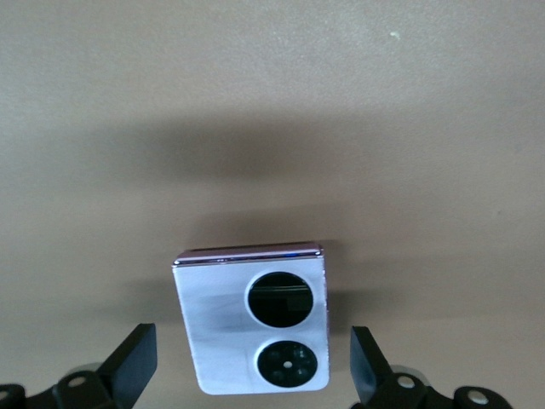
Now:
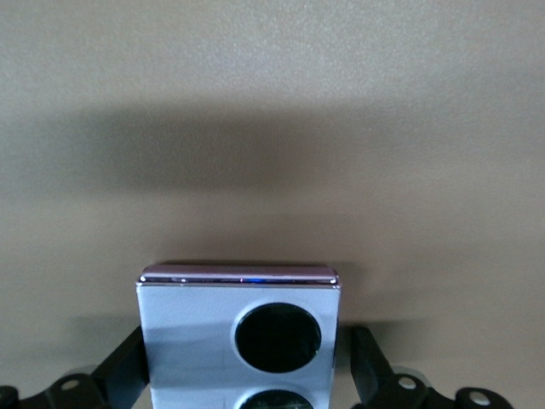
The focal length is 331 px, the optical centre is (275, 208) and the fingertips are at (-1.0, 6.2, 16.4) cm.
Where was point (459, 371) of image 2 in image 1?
[432, 332]
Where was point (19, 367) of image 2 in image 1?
[88, 324]
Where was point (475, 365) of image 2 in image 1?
[446, 327]
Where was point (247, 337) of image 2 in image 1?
[257, 300]
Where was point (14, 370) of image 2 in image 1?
[85, 325]
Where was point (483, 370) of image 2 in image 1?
[452, 331]
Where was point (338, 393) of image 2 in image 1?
[336, 351]
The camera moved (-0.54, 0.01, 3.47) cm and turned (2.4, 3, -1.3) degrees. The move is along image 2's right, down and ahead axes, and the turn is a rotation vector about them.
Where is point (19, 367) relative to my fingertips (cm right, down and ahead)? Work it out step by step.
In image 1: (88, 324)
Lens distortion: small
With the camera's turn undone = (88, 324) rotated by (-2.4, -3, 1.3) degrees = (58, 339)
Disparity in x = 58 - 19 = 39 px
Pixels from centre = 58 - 275 = -217 px
Depth = (focal length * move right - pixels from centre * move ahead) / disparity = (331 * (-0.54) - (-217) * 3.47) / 39 = (-178.74 - (-752.99)) / 39 = 574.25 / 39 = 14.7 cm
Right of the camera = (x - centre x) * depth / focal length = (19 - 275) * 14.7 / 331 = -11.4 cm
Down from the camera = (y - centre y) * depth / focal length = (367 - 208) * 14.7 / 331 = 7.1 cm
Offset = (right, down, depth) - fingertips = (-11.4, 7.1, 14.7) - (-1.0, 6.2, 16.4) = (-10.4, 0.9, -1.7) cm
Is that point where the fingertips would close? no
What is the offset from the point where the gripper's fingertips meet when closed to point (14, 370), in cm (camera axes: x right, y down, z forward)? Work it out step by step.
In image 1: (85, 325)
Lens distortion: small
With the camera's turn undone = (85, 325) rotated by (-2.4, -3, 1.3) degrees = (55, 340)
Disparity in x = 55 - 14 = 41 px
Pixels from centre = 55 - 275 = -220 px
Depth = (focal length * move right - pixels from centre * move ahead) / disparity = (331 * (-0.54) - (-220) * 3.47) / 41 = (-178.74 - (-763.4)) / 41 = 584.66 / 41 = 14.3 cm
Right of the camera = (x - centre x) * depth / focal length = (14 - 275) * 14.3 / 331 = -11.3 cm
Down from the camera = (y - centre y) * depth / focal length = (370 - 208) * 14.3 / 331 = 7.0 cm
Offset = (right, down, depth) - fingertips = (-11.3, 7.0, 14.3) - (-1.0, 6.2, 16.4) = (-10.3, 0.8, -2.1) cm
Is that point where the fingertips would close? no
